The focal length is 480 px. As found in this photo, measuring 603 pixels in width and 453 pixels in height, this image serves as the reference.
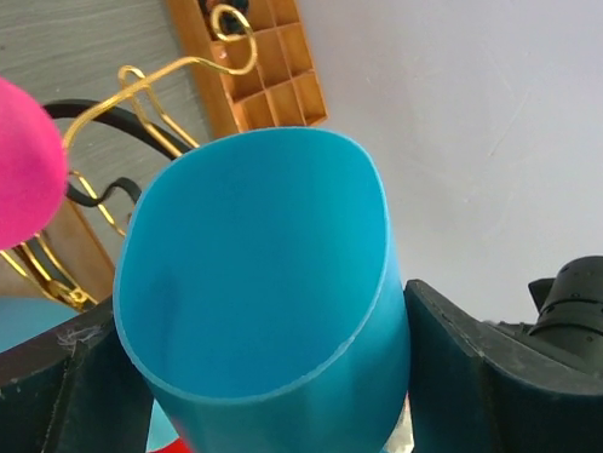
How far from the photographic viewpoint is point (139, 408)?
9.9cm

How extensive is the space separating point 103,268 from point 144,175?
13.1cm

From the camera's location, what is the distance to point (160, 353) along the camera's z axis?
11.2 cm

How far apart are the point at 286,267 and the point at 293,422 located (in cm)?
6.4

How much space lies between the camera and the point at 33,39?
0.47 meters

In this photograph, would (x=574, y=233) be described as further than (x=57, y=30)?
Yes

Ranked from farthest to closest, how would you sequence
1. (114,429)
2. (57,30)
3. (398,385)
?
1. (57,30)
2. (398,385)
3. (114,429)

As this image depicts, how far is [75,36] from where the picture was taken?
1.662 feet

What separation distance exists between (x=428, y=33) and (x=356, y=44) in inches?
4.74

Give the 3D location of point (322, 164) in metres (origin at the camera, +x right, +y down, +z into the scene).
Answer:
(0.006, -0.018, 0.135)

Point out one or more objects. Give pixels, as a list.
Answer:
- blue wine glass (264, 270)

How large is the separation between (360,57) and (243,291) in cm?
74.3

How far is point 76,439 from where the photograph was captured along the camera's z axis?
6.9 cm

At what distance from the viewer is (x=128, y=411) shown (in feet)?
0.30

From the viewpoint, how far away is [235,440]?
9.4cm

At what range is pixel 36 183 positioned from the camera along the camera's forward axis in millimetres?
206

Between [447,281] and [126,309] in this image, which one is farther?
[447,281]

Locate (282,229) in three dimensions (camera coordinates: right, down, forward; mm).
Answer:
(-6, 1, 146)
